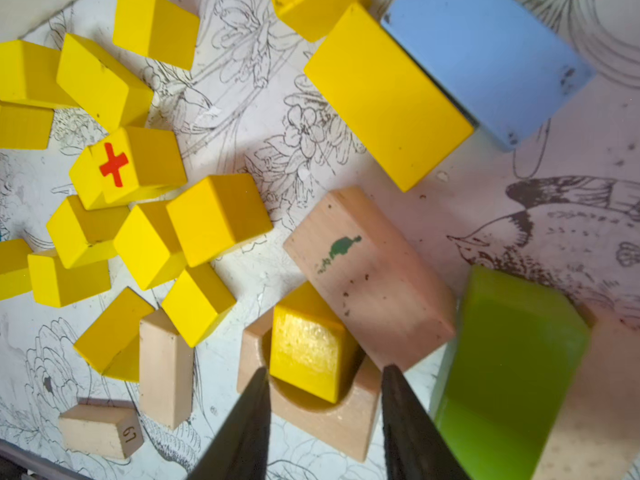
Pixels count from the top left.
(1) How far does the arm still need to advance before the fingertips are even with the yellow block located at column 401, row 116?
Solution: Roughly 48 millimetres ahead of the tips.
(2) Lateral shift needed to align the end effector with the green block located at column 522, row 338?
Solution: Should be 55 millimetres right.
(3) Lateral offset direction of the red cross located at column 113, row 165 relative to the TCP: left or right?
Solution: Pretty sure it's left.
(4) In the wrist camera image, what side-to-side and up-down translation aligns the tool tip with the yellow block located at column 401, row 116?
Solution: The move is 26 millimetres right and 67 millimetres up.
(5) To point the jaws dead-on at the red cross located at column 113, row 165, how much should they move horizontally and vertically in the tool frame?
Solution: The alignment correction needed for the red cross located at column 113, row 165 in the gripper frame is 105 millimetres left and 39 millimetres up.
